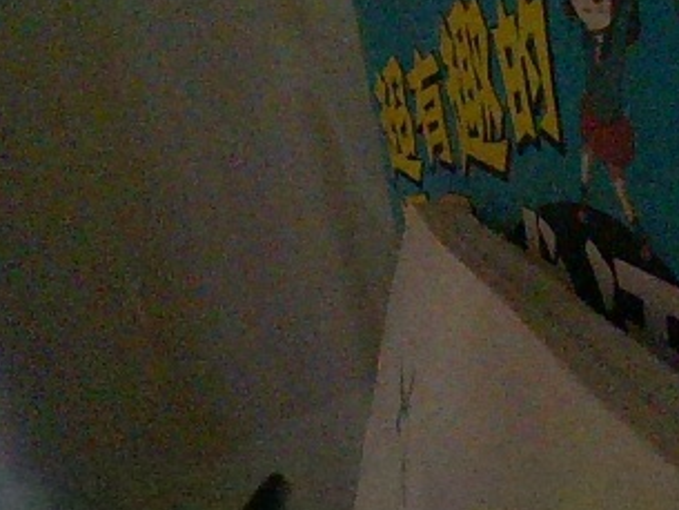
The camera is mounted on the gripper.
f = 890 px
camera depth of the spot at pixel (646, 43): 8.9cm.
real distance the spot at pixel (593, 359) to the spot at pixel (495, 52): 6.4cm.
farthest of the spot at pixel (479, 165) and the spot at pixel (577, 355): The spot at pixel (479, 165).
